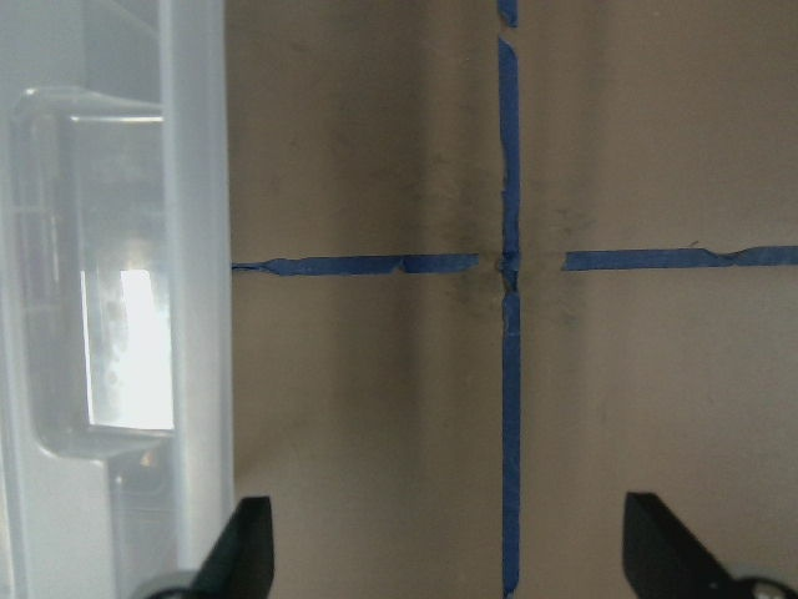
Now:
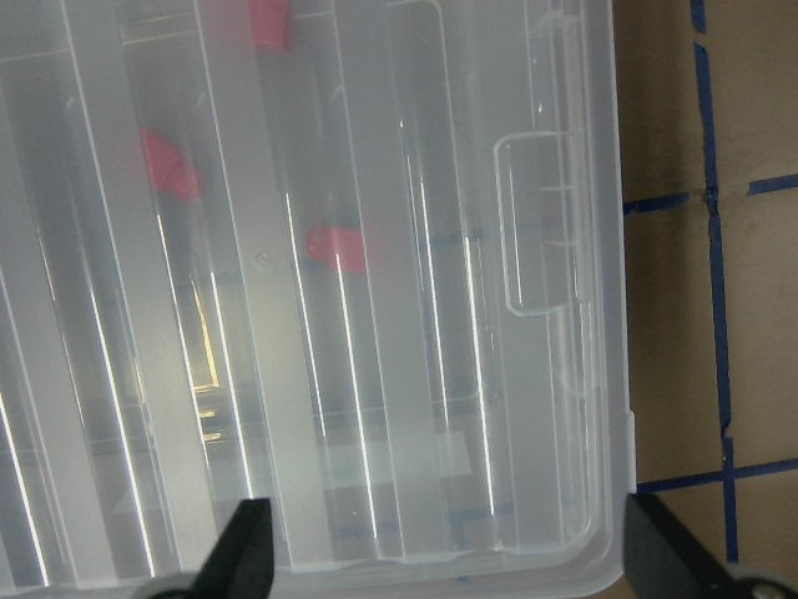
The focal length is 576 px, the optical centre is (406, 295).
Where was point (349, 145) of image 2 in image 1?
out of view
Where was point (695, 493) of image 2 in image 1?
out of view
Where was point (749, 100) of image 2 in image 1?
[575, 133]
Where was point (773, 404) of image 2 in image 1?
[580, 575]
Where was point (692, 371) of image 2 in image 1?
[465, 509]
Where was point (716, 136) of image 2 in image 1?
[522, 179]
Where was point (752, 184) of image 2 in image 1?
[570, 255]
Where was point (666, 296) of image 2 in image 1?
[434, 397]
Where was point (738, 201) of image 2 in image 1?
[548, 277]
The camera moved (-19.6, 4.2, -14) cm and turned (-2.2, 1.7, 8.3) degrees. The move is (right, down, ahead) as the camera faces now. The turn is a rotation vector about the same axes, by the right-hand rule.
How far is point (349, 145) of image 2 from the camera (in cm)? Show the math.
Same point in image 1: out of view, so can't triangulate
Depth by eye ≈ 33.0 cm
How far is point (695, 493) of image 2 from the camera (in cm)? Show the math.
Same point in image 1: out of view, so can't triangulate
Depth by eye ≈ 49.9 cm
